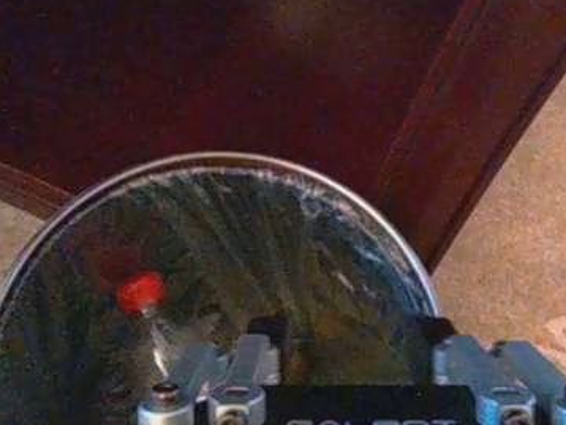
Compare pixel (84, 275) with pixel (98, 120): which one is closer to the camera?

Pixel (84, 275).

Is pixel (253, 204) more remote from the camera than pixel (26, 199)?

No

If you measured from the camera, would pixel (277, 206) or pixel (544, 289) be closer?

That would be pixel (277, 206).

